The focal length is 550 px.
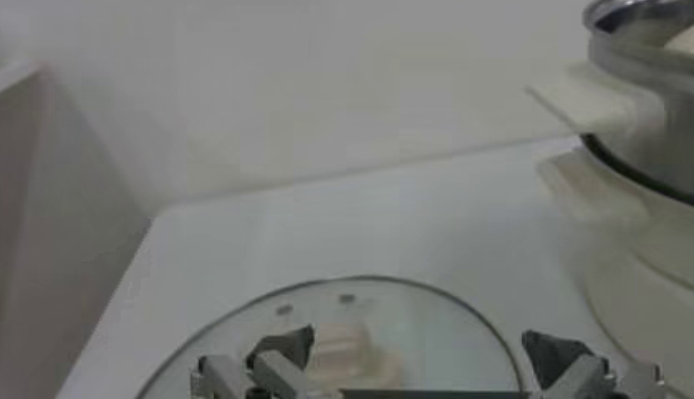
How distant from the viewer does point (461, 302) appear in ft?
1.467

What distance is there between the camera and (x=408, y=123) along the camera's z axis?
0.673 metres

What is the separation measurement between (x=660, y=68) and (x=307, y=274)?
36.1 cm

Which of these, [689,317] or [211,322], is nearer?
[689,317]

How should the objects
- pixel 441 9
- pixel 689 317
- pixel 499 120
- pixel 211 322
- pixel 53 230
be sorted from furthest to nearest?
pixel 53 230, pixel 499 120, pixel 441 9, pixel 211 322, pixel 689 317

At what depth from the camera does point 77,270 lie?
0.773m

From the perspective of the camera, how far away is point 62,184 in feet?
2.338

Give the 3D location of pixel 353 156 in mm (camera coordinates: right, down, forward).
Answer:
(10, -54, 693)

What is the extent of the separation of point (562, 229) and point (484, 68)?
23.2 cm

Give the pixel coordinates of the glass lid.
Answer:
(416,322)

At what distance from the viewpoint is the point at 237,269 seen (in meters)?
0.555

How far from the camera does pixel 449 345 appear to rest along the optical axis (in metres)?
0.409

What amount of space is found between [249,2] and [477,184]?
0.321 meters

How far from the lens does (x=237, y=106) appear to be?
664 mm

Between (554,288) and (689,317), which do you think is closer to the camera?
(689,317)

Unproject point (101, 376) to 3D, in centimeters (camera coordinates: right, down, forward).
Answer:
(-19.7, 14.4, 46.0)

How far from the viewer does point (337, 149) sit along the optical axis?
69.0 cm

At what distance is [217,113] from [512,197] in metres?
0.358
